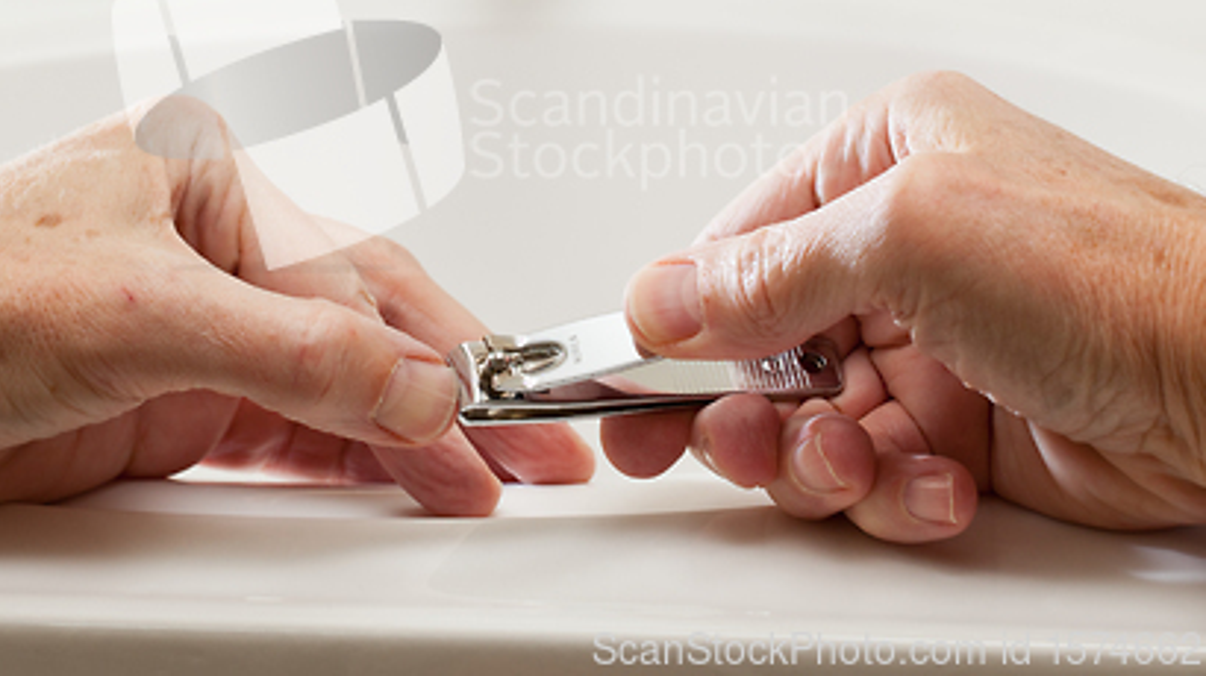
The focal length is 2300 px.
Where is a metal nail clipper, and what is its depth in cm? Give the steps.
Pixel: (619, 374)
Opposite edges: (460, 377), (842, 371)
Size in pixels = √((842 − 460)² + (377 − 371)²) = 382 px
Real size ≈ 8.9 cm
Distance = focal length × real size / size in pixels = 2300 × 8.9 / 382 = 53.6 cm
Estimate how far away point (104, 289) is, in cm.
50.4
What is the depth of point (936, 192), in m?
0.482
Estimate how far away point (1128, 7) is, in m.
0.689
